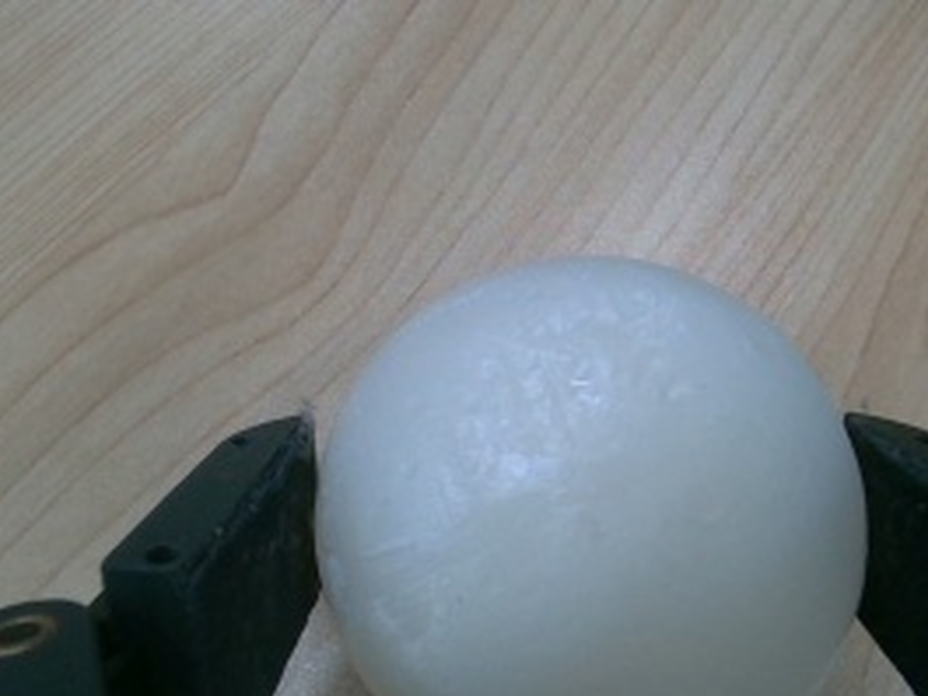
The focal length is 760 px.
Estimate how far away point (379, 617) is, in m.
0.072
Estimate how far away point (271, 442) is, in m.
0.087
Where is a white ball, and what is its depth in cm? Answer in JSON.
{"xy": [593, 498], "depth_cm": 7.0}
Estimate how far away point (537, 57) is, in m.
0.144
